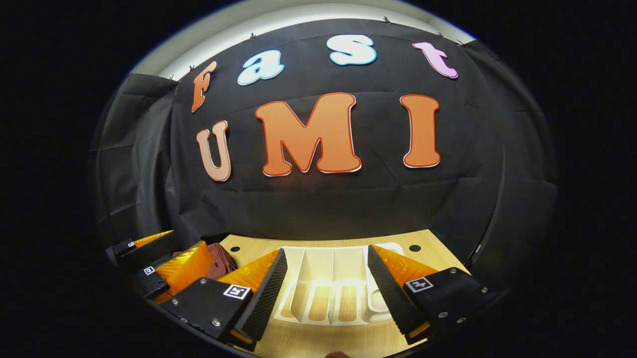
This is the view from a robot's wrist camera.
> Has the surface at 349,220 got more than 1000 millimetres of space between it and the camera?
No
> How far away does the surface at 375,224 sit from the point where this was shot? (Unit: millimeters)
654 millimetres
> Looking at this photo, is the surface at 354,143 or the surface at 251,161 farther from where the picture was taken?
The surface at 251,161
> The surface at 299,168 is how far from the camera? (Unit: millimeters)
570 millimetres
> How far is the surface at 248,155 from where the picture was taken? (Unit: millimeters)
588 millimetres
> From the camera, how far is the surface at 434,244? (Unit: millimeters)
523 millimetres
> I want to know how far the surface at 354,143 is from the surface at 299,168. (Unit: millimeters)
214 millimetres
